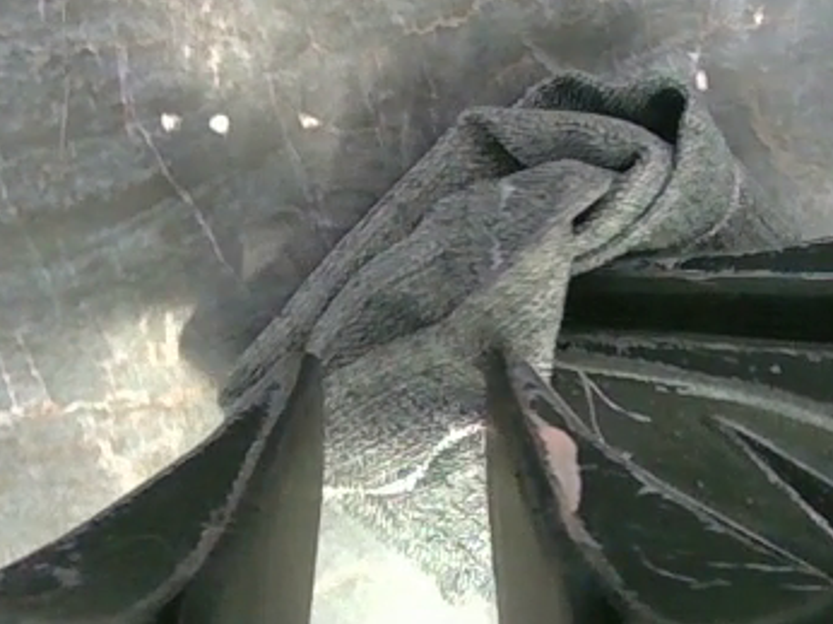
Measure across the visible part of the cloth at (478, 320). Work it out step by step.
Physical span ≈ 9.1 cm
Edges: (340, 508), (658, 80)
Apparent span = √((658 − 340)² + (508 − 80)²) = 533 px
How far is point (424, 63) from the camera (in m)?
0.16
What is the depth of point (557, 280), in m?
0.15
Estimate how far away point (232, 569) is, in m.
0.08
